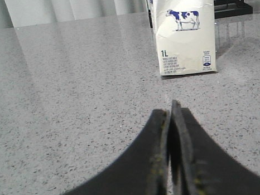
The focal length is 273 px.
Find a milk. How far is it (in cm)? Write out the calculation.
Location: (182, 9)
Edges: (151, 9), (213, 6)
Apparent size = sqrt((213 - 151)^2 + (9 - 6)^2) = 62 px
Actual size: about 7.3 cm
Depth = focal length * actual size / apparent size = 273 * 7.3 / 62 = 32.1 cm
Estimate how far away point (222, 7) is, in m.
0.67
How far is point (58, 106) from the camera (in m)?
0.32
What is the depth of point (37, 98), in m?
0.35
